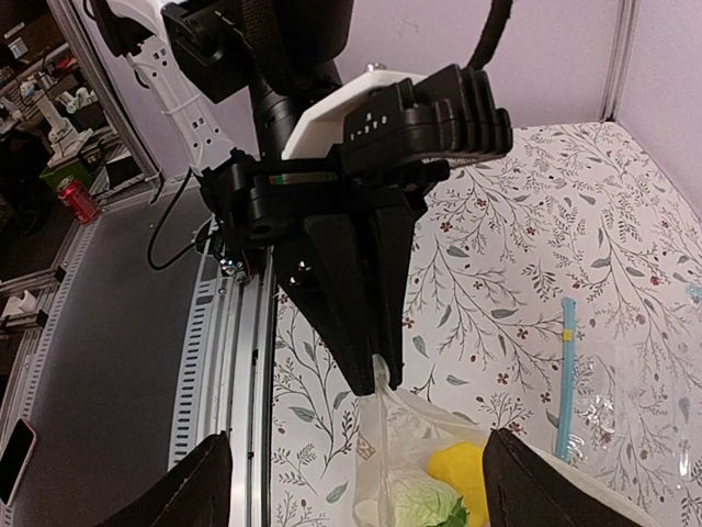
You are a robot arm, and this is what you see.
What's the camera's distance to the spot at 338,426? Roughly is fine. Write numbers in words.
fifteen inches

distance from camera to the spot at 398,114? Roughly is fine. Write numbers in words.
three inches

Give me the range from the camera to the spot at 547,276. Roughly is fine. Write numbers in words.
eighteen inches

